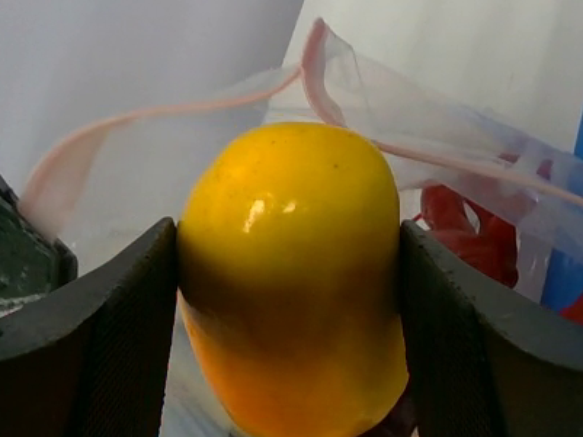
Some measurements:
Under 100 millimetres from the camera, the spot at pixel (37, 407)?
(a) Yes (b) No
(a)
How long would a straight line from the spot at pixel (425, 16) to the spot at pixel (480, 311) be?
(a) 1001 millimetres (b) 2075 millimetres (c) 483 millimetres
(c)
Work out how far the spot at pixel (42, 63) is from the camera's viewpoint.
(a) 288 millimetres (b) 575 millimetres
(b)
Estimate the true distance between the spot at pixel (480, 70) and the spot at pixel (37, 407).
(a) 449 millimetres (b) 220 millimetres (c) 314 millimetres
(a)
